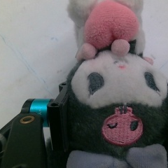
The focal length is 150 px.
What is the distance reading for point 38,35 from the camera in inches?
6.17

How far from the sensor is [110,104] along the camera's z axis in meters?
0.059

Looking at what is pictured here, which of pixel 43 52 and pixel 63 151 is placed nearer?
pixel 63 151

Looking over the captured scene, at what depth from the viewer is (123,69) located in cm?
6.3

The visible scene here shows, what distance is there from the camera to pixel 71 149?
0.225 ft

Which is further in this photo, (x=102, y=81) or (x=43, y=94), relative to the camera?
(x=43, y=94)

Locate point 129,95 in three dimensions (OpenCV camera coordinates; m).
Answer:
(0.018, 0.005, 0.058)

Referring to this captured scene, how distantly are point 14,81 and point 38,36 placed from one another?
50 millimetres

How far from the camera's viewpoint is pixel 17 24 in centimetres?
16.3

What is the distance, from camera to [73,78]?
70 millimetres

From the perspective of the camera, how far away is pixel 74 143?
66 millimetres

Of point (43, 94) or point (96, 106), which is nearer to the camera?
point (96, 106)

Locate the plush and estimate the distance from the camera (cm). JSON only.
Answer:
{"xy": [116, 105], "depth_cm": 5.8}

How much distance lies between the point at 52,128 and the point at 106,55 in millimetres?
41

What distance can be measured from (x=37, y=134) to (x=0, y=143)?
1.9cm

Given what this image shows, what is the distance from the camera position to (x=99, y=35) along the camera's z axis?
6.8 cm

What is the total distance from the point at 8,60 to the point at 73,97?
114 millimetres

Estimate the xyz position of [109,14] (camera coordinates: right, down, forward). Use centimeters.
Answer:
(1.1, -3.1, 6.6)
